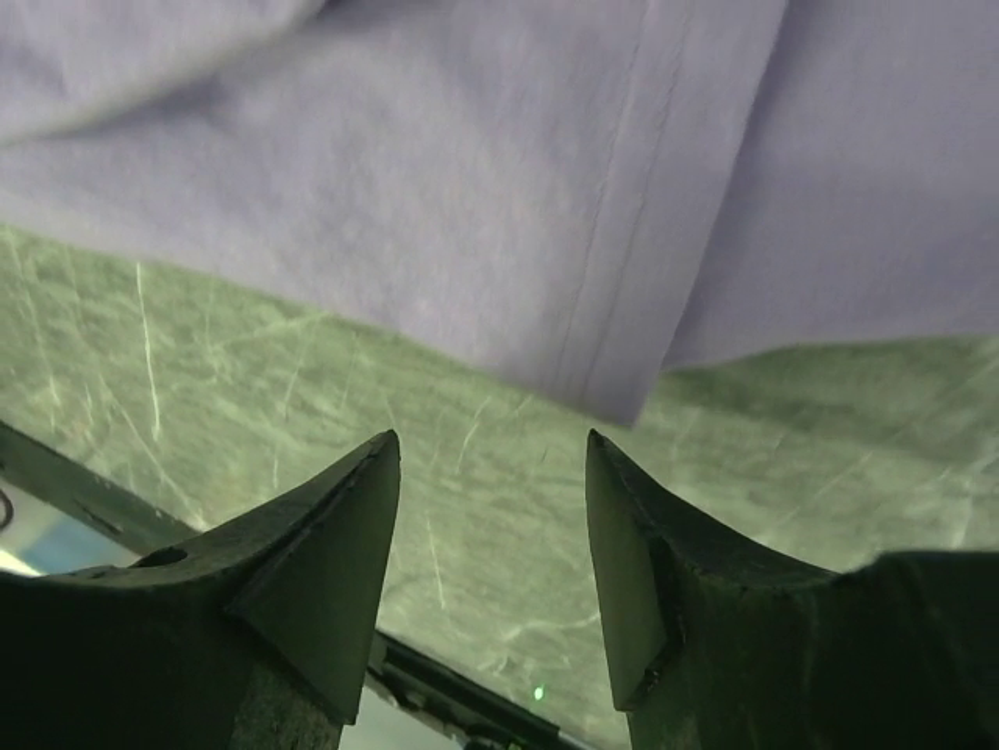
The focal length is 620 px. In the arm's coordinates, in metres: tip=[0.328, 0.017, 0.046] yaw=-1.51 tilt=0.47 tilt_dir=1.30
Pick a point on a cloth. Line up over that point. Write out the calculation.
Cloth: at (584, 196)
Spot straight below the gripper: (547, 363)
Error right in the picture ≈ 0.016 m
Error up in the picture ≈ 0.064 m
Picture right, in the arm's axes = (cos(yaw), sin(yaw)) = (cos(-1.51), sin(-1.51)) = (0.061, -0.998)
Picture up, in the arm's axes = (-sin(yaw), cos(yaw)) = (0.998, 0.061)
Move = error right * picture right + error up * picture up = 0.016 * (0.061, -0.998) + 0.064 * (0.998, 0.061) = (0.065, -0.012) m
Target = tip + move = (0.328, 0.017) + (0.065, -0.012) = (0.393, 0.005) m
Length of the move = sqrt(0.065^2 + (-0.012)^2) = 0.066 m
Lined up before moving (within 0.02 m)? 0.066 >= 0.02, so no
